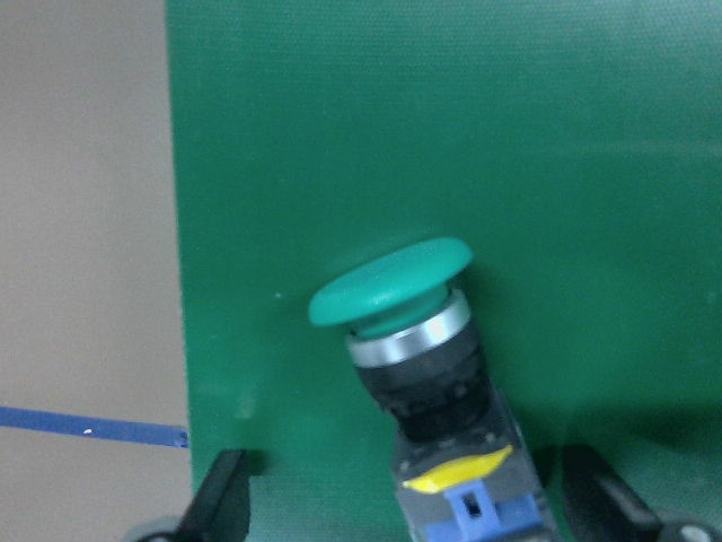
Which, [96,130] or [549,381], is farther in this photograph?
[96,130]

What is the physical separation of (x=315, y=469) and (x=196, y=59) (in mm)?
110

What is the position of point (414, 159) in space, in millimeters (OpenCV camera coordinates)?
(12, -27, 125)

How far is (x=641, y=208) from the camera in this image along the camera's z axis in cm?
12.0

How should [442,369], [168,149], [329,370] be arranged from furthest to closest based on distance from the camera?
1. [168,149]
2. [329,370]
3. [442,369]

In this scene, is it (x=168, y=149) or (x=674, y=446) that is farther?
(x=168, y=149)

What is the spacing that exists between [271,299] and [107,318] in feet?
0.399

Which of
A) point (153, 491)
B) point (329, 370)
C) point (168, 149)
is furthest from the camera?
point (153, 491)

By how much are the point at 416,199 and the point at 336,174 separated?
0.067 feet

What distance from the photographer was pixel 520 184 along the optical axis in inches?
4.84

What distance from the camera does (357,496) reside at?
5.66 inches

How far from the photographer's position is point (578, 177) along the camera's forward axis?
0.396ft

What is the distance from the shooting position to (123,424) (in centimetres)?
23.1

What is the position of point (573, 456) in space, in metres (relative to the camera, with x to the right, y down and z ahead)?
(0.054, 0.048, 0.136)

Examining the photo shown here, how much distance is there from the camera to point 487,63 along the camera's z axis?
0.119 metres

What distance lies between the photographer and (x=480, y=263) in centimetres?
12.8

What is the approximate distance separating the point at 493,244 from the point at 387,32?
5.5 cm

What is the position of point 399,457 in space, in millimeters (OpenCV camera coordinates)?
(9, 45, 125)

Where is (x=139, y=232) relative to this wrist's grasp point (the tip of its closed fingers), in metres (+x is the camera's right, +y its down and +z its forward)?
(-0.103, -0.074, 0.054)

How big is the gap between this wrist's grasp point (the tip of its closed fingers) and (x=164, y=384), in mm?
116

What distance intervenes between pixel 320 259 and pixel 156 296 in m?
0.114

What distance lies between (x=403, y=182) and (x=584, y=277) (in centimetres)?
4.9

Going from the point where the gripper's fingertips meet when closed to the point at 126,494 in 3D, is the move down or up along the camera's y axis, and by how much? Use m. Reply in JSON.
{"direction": "down", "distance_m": 0.043}

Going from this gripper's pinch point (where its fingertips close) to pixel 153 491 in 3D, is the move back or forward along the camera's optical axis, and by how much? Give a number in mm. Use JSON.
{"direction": "forward", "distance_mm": 75}

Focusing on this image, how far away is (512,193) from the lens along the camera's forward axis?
0.405ft

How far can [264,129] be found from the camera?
129 millimetres
